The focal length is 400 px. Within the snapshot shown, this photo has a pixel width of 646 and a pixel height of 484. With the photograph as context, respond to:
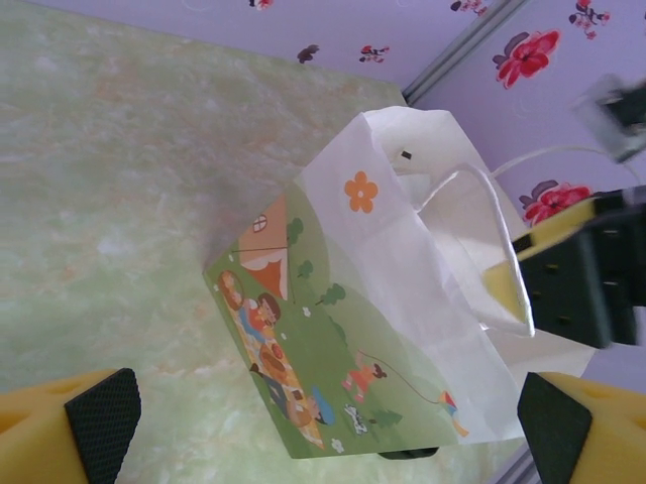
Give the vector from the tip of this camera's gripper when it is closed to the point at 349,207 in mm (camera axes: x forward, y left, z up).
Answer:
(160, -16, 52)

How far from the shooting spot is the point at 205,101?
0.529 meters

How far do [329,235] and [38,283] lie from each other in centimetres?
25.8

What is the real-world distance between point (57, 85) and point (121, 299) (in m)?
0.248

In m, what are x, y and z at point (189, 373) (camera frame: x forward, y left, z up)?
(0.374, 0.127, -0.125)

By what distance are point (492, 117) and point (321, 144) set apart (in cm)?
38.2

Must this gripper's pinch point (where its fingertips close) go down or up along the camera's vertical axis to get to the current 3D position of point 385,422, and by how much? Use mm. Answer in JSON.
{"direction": "down", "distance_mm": 103}

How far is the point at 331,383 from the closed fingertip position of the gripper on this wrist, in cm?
23.7

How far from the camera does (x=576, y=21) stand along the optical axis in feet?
2.163

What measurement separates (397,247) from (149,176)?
318mm

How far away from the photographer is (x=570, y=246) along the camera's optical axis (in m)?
0.188

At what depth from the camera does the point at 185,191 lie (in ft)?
1.491

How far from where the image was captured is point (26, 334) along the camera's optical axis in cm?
31.6

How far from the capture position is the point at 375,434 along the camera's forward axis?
0.982 feet

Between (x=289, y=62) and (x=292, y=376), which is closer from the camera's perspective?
(x=292, y=376)

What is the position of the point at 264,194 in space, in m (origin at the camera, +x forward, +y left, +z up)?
(0.520, 0.076, 0.062)

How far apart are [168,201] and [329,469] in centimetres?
33.5

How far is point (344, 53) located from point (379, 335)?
59.9cm

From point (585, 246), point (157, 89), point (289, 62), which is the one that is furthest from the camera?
point (289, 62)

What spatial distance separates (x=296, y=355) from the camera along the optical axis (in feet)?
1.120

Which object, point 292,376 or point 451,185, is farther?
point 292,376

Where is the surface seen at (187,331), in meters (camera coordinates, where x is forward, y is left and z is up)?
(0.389, 0.134, -0.088)

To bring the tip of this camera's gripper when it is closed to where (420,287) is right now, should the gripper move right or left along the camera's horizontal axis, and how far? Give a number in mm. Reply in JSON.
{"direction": "right", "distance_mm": 55}

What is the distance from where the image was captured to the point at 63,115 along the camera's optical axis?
41.0cm

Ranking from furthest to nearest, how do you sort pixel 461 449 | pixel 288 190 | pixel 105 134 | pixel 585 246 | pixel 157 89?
pixel 461 449, pixel 157 89, pixel 105 134, pixel 288 190, pixel 585 246

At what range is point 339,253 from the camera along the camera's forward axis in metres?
0.270

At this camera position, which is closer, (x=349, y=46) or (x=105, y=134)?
(x=105, y=134)
